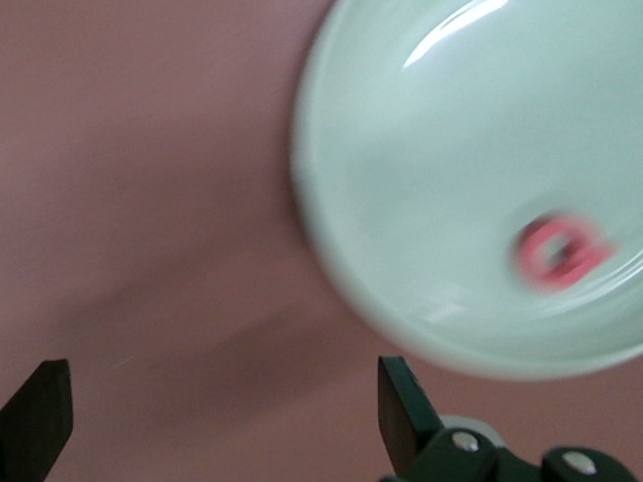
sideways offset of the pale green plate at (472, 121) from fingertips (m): 0.101 right
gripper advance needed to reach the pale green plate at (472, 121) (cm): 6.3
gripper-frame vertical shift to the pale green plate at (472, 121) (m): 0.076 up
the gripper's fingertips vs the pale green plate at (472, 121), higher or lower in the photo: lower
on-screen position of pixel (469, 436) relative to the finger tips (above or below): below
